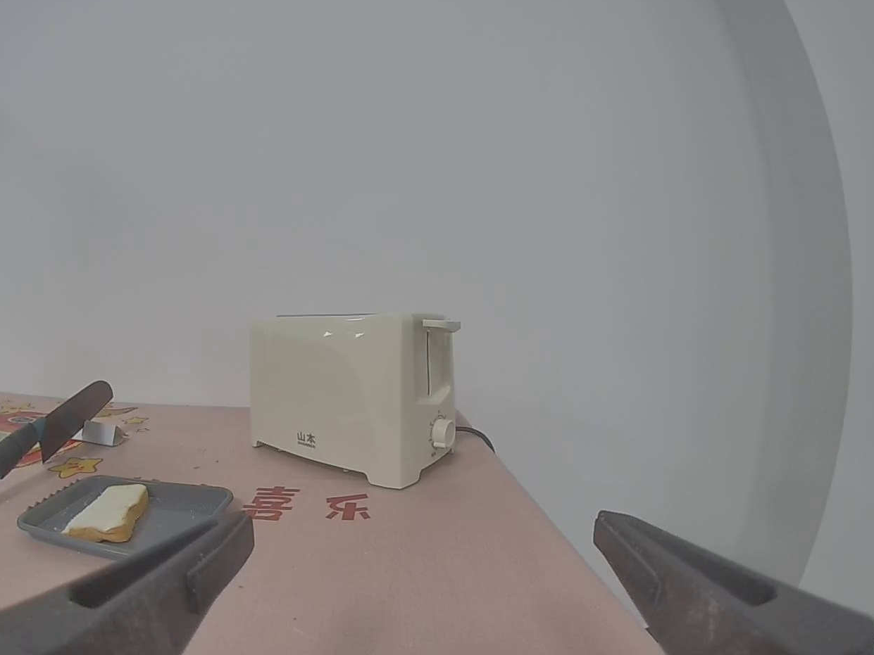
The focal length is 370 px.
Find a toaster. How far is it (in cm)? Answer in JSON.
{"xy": [358, 394], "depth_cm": 33.2}
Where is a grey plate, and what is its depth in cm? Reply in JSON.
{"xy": [180, 506], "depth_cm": 25.5}
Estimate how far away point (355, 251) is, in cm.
62.3
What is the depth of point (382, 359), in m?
0.324
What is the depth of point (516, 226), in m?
0.654
